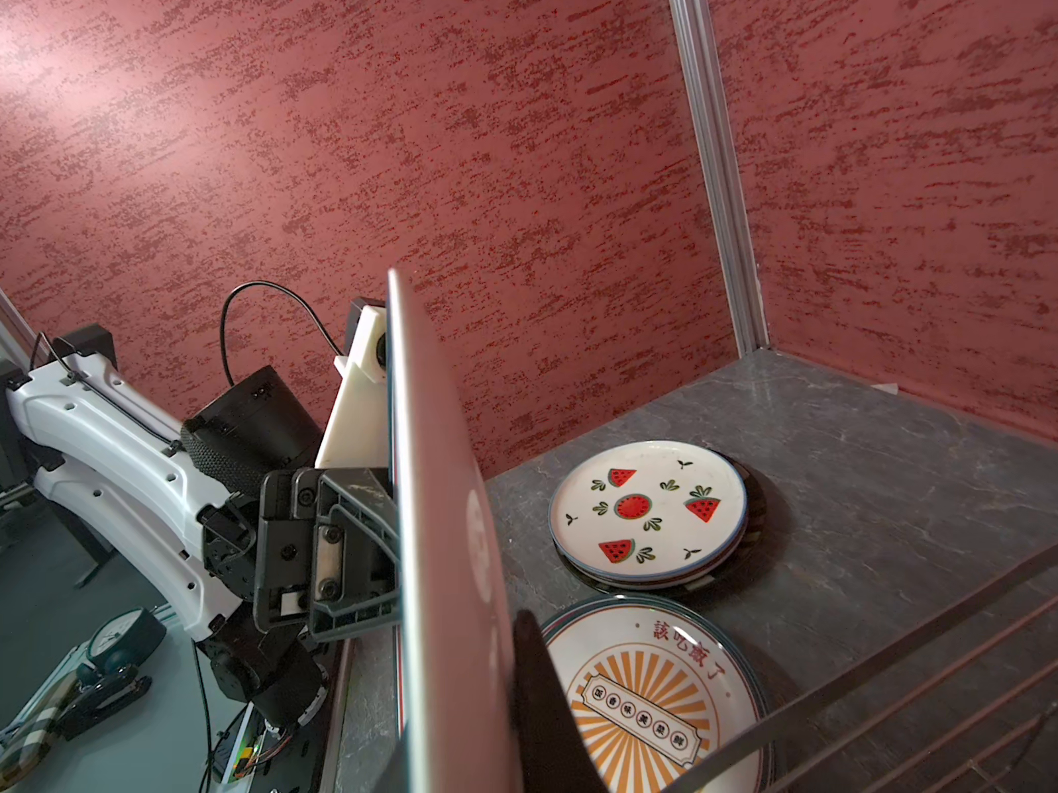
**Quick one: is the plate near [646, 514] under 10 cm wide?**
No

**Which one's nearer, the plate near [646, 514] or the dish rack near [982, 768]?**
It's the dish rack.

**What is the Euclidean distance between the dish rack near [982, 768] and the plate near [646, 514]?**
Best guess: 10.5 in.

